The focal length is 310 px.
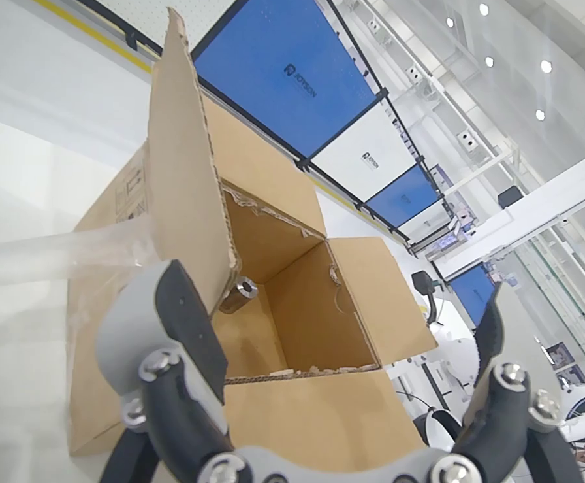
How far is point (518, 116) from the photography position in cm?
564.9

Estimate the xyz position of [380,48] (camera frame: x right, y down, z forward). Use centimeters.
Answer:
(169.2, -376.6, 611.6)

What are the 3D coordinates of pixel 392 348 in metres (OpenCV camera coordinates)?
(0.145, 0.155, 0.429)

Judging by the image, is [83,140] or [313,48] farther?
[313,48]

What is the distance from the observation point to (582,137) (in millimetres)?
4560

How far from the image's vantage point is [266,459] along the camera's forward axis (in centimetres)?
5.7

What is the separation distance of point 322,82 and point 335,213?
132.3 cm

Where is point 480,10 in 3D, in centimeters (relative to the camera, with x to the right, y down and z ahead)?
(334.4, -420.7, 532.2)

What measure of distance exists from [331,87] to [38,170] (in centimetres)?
267.8

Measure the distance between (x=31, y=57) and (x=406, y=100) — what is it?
20.535 ft

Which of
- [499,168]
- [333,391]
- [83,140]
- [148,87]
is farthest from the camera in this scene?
[499,168]

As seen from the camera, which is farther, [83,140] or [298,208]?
[83,140]

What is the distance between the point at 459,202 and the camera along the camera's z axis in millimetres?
5950

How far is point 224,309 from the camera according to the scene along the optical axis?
1.541 feet

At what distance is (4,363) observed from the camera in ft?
0.885

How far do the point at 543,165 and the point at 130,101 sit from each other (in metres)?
6.455

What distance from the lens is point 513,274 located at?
19.411 ft

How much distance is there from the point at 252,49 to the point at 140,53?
721 millimetres

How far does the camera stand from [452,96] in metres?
6.416

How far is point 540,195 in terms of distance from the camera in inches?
174.90

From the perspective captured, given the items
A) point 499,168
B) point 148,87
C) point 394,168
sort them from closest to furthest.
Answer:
point 148,87 < point 394,168 < point 499,168

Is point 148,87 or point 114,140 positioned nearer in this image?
point 114,140

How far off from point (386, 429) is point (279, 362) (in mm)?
224
